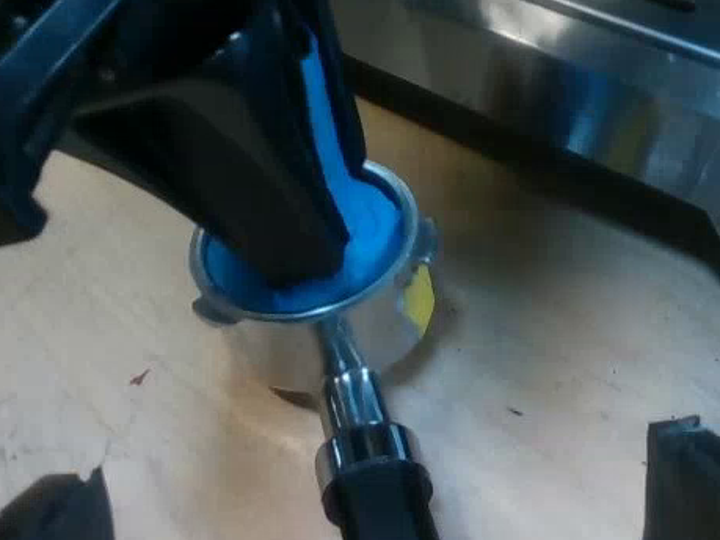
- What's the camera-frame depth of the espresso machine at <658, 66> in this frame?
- Estimated at 24.3 cm.
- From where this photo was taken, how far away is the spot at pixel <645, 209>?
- It's roughly 28.4 cm from the lens.
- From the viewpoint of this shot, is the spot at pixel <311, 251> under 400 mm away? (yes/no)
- Yes
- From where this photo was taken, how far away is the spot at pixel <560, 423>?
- The spot at pixel <560, 423> sits about 24.4 cm away.
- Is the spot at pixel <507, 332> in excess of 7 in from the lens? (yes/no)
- Yes
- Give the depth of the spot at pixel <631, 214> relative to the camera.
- Around 28.4 cm.
